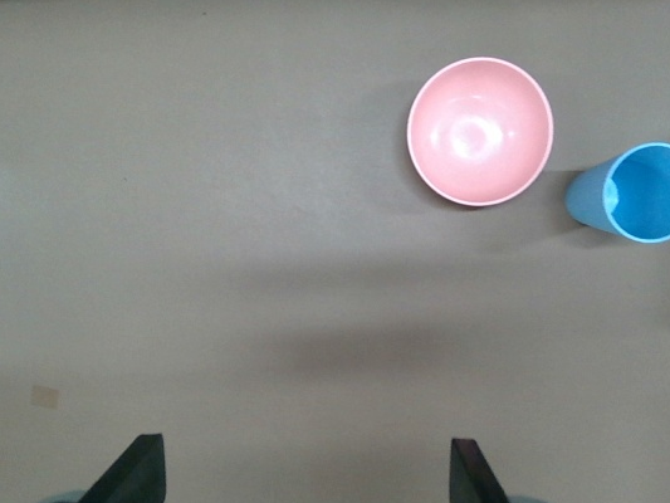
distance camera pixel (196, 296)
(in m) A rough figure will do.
0.53 m, roughly.
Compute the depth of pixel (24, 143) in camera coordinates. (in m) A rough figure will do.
About 0.52 m from the camera.
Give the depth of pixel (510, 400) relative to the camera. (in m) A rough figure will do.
0.53 m.
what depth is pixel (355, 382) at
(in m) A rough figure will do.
That's 0.53 m.
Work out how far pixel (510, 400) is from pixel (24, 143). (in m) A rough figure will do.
roughly 0.59 m
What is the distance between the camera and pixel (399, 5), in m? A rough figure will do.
0.50 m, roughly.
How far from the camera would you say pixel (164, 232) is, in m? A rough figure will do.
Estimated at 0.52 m.
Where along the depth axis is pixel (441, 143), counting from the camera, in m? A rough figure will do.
0.49 m.
